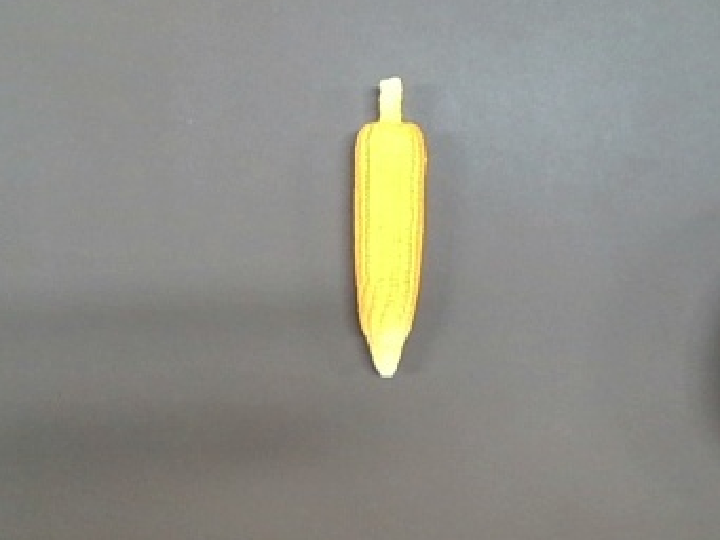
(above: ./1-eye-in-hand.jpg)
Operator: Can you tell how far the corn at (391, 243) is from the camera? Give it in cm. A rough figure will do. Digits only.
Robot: 57
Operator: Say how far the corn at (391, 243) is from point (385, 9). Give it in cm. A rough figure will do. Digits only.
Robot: 17
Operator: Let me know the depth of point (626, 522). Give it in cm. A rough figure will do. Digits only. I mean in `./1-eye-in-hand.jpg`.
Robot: 62
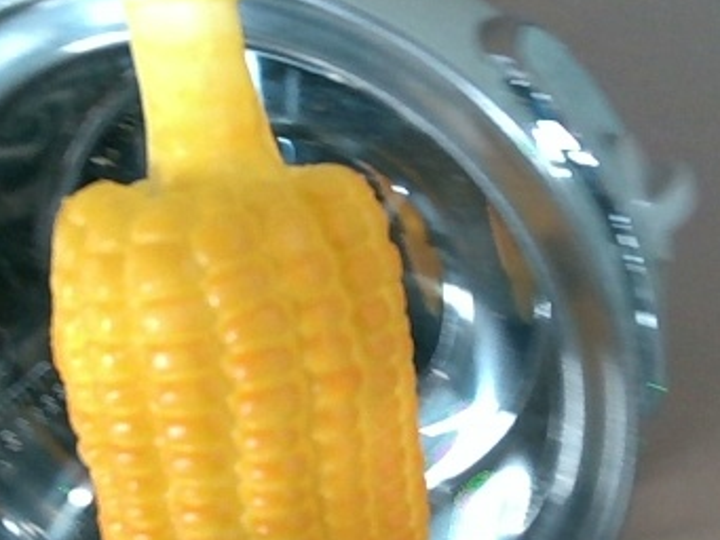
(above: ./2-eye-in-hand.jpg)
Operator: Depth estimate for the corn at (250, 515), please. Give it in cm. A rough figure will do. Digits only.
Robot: 10
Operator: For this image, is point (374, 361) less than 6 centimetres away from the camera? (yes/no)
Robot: No.
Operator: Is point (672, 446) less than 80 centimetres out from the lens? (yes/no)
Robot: Yes.
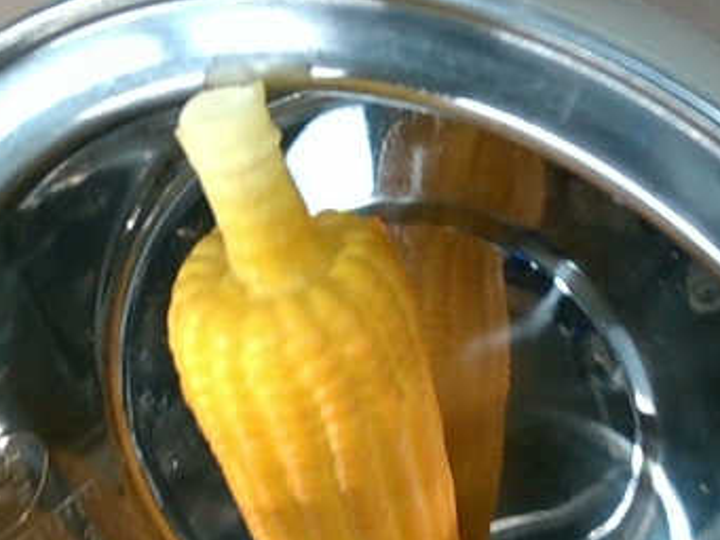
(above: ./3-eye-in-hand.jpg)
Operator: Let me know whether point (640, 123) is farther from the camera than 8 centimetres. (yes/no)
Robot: Yes.
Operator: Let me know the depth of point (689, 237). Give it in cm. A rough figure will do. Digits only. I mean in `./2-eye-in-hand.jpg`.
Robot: 31
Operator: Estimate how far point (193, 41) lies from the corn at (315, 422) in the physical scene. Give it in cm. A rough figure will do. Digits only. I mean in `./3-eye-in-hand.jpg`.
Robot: 7
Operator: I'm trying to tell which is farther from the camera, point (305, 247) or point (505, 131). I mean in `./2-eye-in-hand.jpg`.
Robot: point (505, 131)
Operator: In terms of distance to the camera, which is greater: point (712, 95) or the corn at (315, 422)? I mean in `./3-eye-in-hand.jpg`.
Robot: corn at (315, 422)
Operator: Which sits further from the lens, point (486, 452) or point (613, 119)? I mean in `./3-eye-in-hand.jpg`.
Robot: point (486, 452)
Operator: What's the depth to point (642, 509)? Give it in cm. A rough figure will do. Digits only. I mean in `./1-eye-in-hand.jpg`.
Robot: 62
